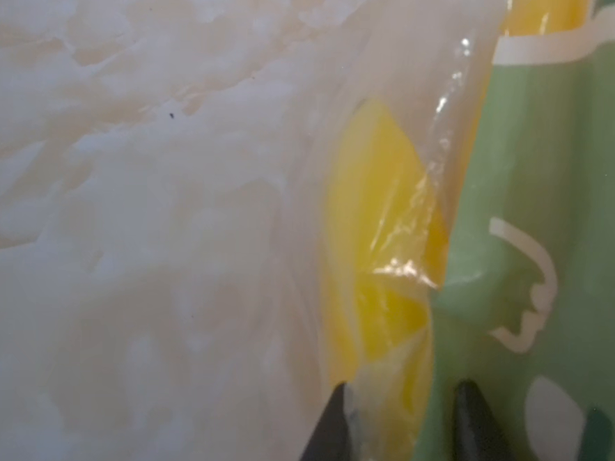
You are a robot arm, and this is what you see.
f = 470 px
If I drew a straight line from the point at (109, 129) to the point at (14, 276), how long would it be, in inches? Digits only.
1.8
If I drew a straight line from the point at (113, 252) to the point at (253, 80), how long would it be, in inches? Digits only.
2.6
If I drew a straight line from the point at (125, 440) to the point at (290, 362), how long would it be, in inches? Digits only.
1.8
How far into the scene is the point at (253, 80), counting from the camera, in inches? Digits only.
6.5
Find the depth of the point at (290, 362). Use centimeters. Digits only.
15.4
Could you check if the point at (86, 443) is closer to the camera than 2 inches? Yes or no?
No.
